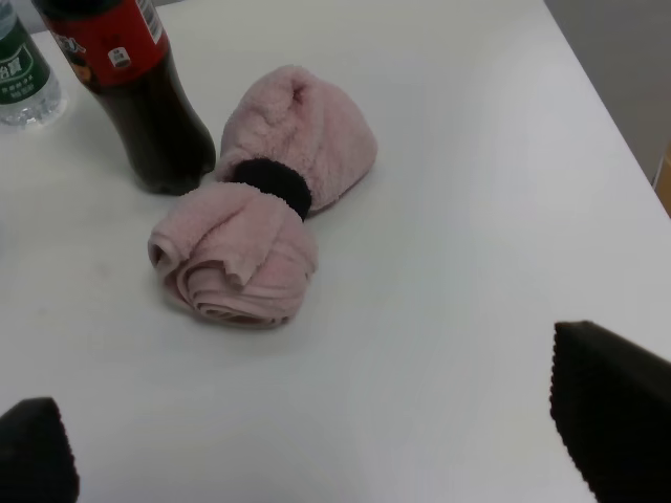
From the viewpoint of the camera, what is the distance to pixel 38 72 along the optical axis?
0.46 m

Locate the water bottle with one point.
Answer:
(22, 72)

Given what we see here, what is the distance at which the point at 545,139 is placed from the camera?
45.3 cm

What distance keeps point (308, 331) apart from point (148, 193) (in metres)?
0.17

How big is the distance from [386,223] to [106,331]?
190 millimetres

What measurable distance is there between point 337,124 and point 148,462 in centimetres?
22.0

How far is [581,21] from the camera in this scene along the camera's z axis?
633mm

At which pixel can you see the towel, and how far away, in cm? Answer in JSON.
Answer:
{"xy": [256, 204], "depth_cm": 34.4}

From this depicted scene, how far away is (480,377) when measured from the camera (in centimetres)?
34.4

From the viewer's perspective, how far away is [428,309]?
1.229 ft

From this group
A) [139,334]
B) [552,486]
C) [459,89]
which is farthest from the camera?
[459,89]

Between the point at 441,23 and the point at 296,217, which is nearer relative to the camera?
the point at 296,217

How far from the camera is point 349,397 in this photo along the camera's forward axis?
0.34 metres

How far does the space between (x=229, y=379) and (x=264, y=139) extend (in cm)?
14.0

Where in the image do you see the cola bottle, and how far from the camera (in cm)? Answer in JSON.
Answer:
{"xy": [141, 94], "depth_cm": 35.4}

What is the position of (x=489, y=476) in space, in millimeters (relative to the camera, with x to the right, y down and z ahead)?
(76, 108, 311)

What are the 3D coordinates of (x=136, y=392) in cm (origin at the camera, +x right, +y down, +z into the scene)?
(-11.1, 7.8, 36.1)

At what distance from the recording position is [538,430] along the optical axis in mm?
323

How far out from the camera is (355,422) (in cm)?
33.5

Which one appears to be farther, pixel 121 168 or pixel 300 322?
pixel 121 168
